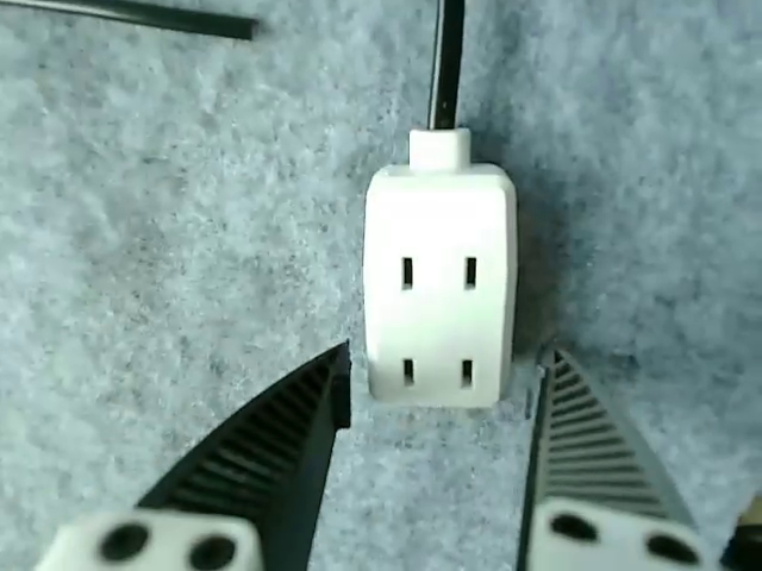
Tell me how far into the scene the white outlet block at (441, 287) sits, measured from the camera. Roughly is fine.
Its depth is about 10 cm.

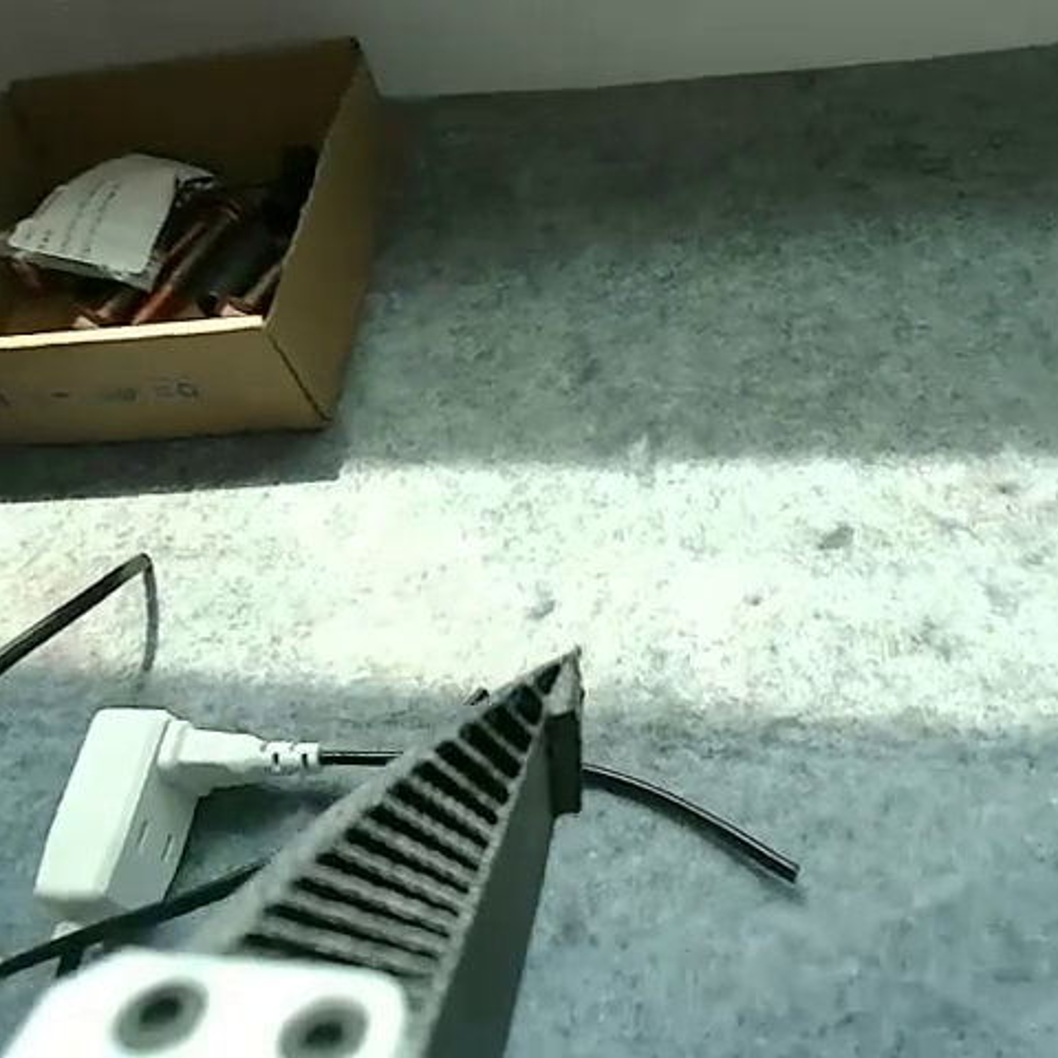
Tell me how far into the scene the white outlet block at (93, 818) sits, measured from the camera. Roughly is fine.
Its depth is about 24 cm.

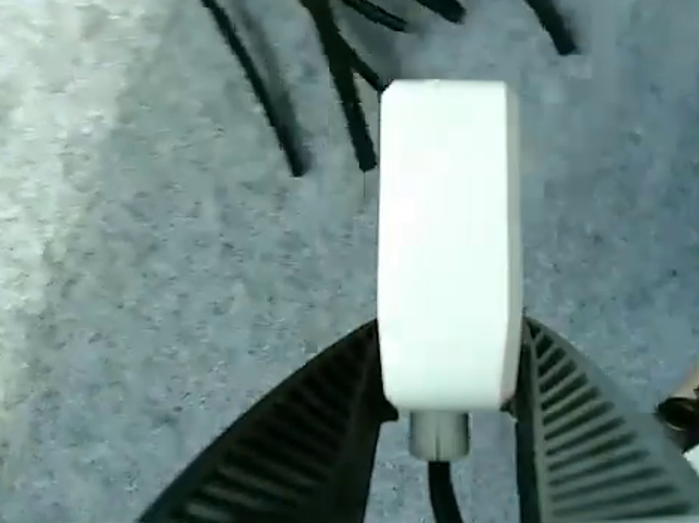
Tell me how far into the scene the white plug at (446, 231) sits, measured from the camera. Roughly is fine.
Its depth is about 11 cm.

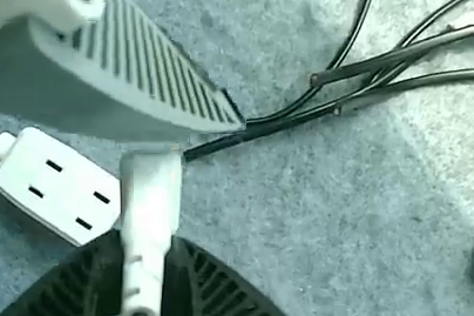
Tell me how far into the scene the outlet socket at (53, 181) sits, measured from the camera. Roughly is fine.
Its depth is about 20 cm.

